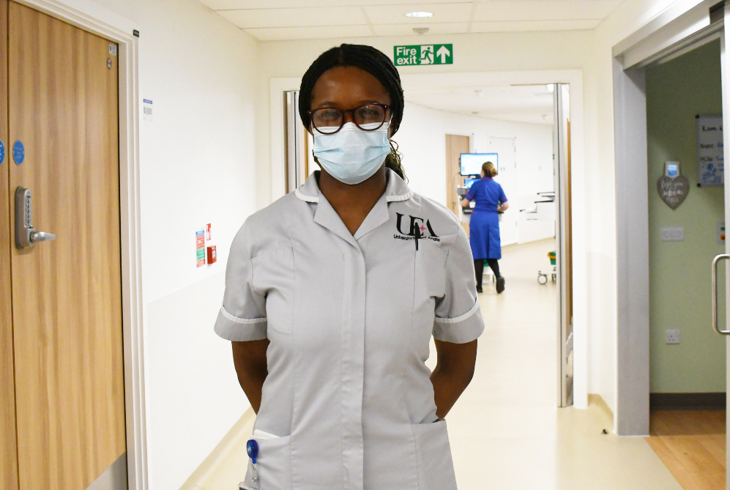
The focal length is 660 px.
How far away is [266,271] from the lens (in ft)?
4.21

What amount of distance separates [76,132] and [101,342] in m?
0.79

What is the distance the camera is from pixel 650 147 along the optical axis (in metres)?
3.91

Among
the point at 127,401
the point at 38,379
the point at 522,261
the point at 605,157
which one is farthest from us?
the point at 522,261

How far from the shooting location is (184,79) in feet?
10.3

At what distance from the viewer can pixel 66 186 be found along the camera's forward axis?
7.30 ft

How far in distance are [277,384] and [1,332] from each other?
3.60 ft

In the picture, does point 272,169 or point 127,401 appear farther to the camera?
point 272,169

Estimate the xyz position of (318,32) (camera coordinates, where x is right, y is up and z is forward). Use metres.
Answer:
(-0.29, 1.31, 4.05)

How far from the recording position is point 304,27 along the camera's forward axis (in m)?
3.91

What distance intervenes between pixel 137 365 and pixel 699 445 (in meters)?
2.98

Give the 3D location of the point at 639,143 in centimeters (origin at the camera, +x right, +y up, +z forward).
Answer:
(153, 57, 364)

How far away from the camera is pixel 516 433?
12.8ft

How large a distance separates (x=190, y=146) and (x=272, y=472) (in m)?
2.26

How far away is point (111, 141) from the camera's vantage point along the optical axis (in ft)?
8.35

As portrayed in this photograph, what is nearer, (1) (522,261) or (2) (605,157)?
(2) (605,157)

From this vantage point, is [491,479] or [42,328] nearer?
[42,328]

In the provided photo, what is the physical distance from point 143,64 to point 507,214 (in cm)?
1031

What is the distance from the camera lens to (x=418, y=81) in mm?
4223

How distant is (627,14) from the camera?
11.2 feet

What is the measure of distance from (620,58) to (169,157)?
2511 millimetres

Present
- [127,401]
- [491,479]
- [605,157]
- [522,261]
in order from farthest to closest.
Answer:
[522,261] → [605,157] → [491,479] → [127,401]

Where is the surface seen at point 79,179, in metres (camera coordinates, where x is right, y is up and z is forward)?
(-1.00, 0.23, 2.31)
